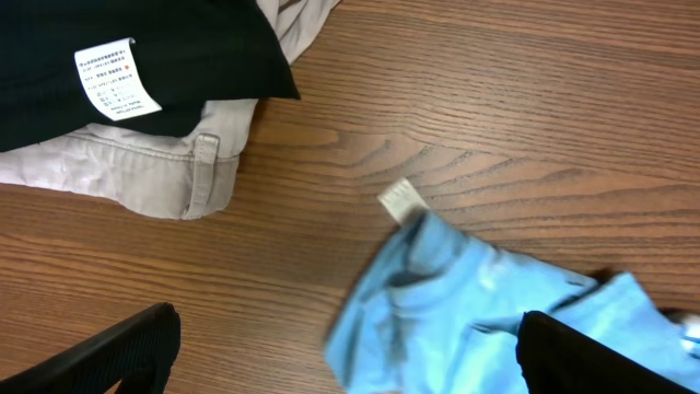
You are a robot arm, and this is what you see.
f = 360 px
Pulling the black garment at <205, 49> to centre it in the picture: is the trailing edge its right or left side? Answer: Left
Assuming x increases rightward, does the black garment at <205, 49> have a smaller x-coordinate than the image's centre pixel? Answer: Yes
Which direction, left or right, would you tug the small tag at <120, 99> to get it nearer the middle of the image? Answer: Right
